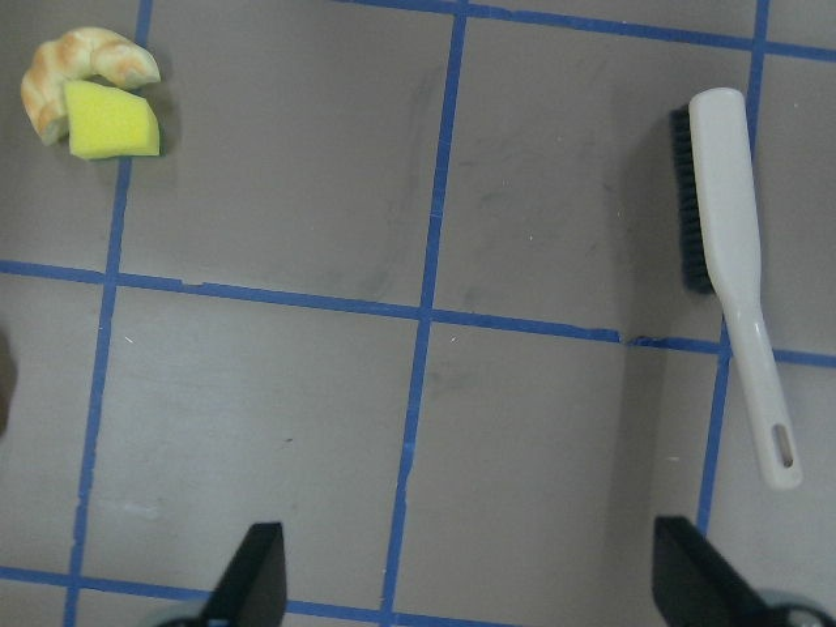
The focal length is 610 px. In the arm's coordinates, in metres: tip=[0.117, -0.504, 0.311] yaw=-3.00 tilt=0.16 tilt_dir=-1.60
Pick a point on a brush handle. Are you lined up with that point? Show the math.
Brush handle: at (771, 423)
Going straight down, the gripper lands at: (430, 410)
Gap right in the image ≈ 0.231 m
Gap up in the image ≈ -0.009 m
Image right, in the arm's axes = (cos(yaw), sin(yaw)) = (cos(-3.00), sin(-3.00)) = (-0.990, -0.141)
Image up, in the arm's axes = (-sin(yaw), cos(yaw)) = (0.141, -0.990)
Move = gap right · image right + gap up · image up = 0.231 · (-0.990, -0.141) + (-0.009) · (0.141, -0.990) = (-0.230, -0.024) m
Target = tip + move = (0.117, -0.504) + (-0.230, -0.024) = (-0.113, -0.528) m
Distance to move = √((-0.230)² + (-0.024)²) = 0.231 m
Lined up (within 0.02 m)? 0.231 ≥ 0.02, so no
